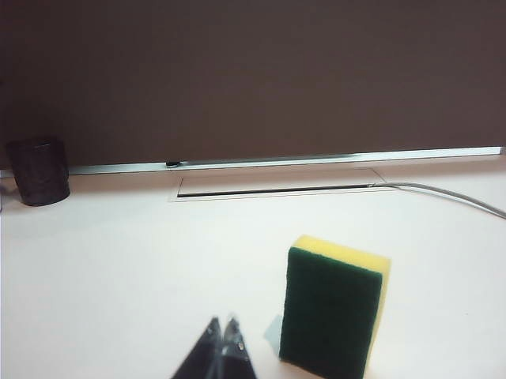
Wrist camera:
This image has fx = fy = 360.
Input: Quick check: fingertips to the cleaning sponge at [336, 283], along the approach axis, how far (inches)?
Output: 5.3 inches
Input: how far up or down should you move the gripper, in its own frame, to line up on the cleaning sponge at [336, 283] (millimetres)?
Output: down: 109 millimetres
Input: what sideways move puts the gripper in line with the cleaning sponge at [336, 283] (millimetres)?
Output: right: 64 millimetres
